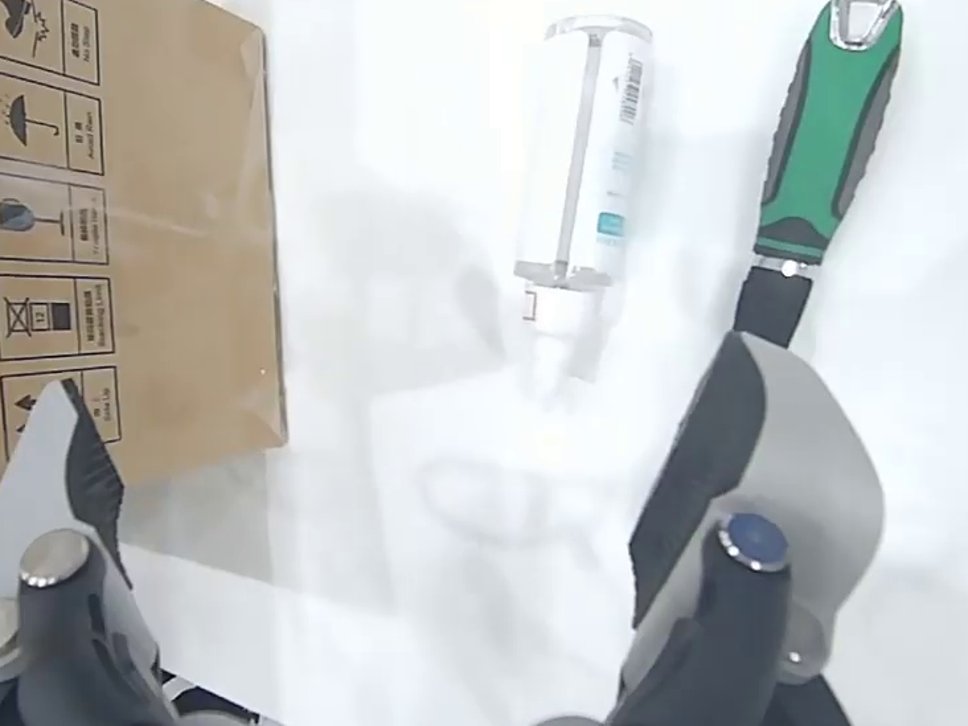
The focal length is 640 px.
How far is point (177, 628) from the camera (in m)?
0.444
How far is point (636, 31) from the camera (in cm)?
22.9
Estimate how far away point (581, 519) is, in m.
0.280
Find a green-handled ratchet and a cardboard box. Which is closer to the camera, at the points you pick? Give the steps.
Green-handled ratchet: at (845, 69), depth ≈ 18.6 cm
Cardboard box: at (29, 102), depth ≈ 25.4 cm
Depths: 18.6 < 25.4
Closer: green-handled ratchet
